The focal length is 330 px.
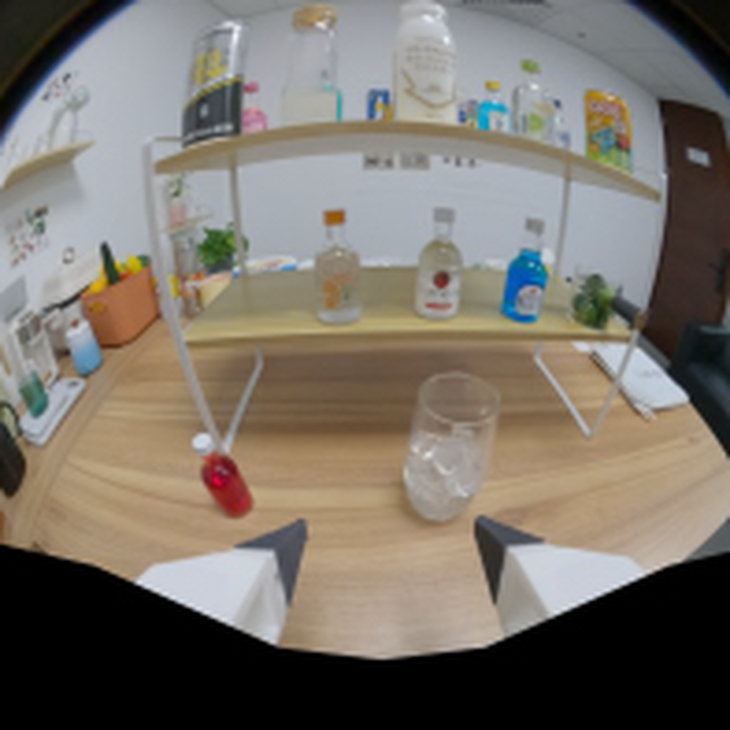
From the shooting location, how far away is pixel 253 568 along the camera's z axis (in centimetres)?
7.8

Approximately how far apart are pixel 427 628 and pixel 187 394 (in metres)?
0.46

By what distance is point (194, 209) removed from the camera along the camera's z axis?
1.27 metres

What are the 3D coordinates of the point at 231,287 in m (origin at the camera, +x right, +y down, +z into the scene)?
(-0.173, -0.100, 0.385)

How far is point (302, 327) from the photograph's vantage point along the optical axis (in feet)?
0.91

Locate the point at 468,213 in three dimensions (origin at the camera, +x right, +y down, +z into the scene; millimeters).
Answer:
(660, -990, 1859)

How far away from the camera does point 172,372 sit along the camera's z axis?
514 millimetres

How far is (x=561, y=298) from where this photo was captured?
34.4cm

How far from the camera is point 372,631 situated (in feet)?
0.63

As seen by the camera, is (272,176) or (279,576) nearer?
(279,576)

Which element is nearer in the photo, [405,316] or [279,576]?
[279,576]

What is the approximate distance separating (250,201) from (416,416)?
206.1 cm

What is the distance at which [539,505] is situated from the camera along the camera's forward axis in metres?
0.28

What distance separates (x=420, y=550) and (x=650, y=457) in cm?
35.2

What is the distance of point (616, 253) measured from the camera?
1.92 meters

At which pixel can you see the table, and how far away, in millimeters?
(579, 472), 309 millimeters

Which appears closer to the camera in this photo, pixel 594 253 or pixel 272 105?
pixel 272 105

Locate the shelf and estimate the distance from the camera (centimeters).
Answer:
(402, 324), 27.7 centimeters

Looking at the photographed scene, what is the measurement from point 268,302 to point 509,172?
2078 mm
